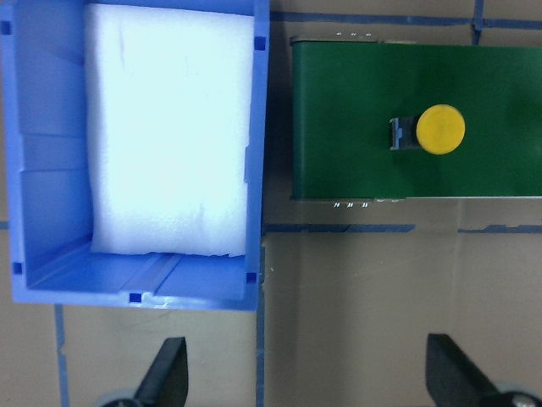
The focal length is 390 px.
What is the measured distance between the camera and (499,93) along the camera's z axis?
38.2 centimetres

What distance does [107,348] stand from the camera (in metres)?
0.472

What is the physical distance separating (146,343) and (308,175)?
0.940ft

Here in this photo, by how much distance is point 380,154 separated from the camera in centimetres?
37.7

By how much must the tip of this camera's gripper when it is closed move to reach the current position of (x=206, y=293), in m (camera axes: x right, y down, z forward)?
(-0.070, 0.018, 0.175)

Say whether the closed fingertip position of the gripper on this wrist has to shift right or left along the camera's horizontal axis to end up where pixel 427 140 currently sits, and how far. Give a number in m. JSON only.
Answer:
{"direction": "right", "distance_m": 0.111}

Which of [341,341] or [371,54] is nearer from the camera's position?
[371,54]

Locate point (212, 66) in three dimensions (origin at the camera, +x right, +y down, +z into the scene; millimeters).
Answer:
(-61, -141, 400)

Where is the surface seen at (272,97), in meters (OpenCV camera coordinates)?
(-0.001, -0.121, 0.441)

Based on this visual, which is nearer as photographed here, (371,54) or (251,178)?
(251,178)

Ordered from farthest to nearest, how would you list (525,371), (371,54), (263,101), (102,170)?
(525,371) → (102,170) → (371,54) → (263,101)

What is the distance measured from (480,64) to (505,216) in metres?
0.196

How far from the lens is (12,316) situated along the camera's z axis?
46.2cm

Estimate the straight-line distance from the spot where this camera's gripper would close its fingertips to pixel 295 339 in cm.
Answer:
33.7

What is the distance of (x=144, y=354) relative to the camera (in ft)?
1.559

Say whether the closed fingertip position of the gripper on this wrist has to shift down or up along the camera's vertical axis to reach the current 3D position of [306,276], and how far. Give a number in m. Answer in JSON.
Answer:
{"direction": "down", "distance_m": 0.028}

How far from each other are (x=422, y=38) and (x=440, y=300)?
0.309 meters

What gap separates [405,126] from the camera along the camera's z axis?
353 mm

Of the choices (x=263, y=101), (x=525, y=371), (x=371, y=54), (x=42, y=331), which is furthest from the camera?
(x=525, y=371)

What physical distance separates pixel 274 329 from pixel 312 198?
188 mm

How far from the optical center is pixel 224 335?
1.561 ft

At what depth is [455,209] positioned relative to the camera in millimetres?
468

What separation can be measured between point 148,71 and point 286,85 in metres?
0.147

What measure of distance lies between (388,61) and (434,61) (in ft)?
0.144

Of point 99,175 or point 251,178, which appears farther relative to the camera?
point 99,175

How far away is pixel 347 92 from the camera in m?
0.370

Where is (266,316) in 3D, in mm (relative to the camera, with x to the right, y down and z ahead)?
(-8, 135, 474)
